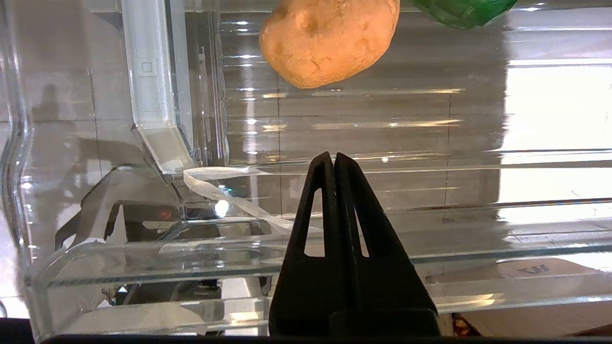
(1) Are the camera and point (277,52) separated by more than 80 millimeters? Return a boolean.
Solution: true
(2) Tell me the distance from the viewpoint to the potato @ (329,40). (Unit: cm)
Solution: 17.8 centimeters
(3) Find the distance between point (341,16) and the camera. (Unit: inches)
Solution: 6.8 inches
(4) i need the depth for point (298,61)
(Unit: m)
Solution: 0.182 meters
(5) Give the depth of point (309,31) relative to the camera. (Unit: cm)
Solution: 17.7 centimeters
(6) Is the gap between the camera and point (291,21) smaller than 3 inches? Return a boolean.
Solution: false
